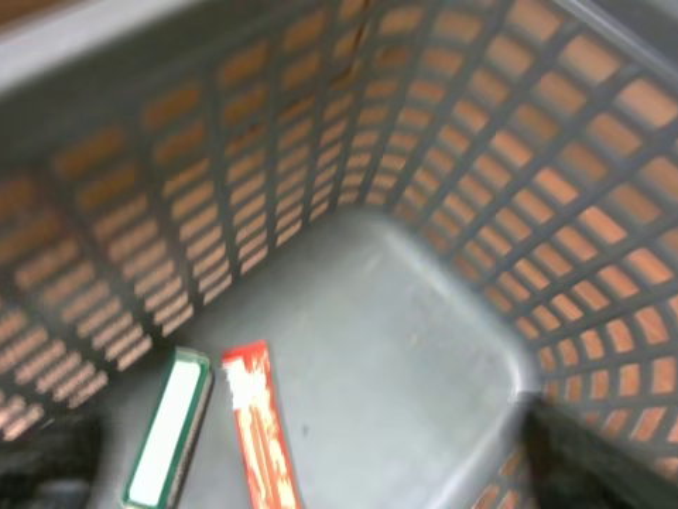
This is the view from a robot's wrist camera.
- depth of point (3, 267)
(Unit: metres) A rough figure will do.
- 0.17 metres
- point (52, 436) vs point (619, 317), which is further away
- Point (619, 317)
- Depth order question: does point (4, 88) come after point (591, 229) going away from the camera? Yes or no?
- No
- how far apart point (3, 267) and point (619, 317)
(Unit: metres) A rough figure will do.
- 0.34 metres
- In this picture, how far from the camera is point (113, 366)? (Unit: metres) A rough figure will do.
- 0.29 metres
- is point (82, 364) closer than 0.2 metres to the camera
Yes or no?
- No
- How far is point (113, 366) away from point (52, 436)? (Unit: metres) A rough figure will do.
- 0.24 metres
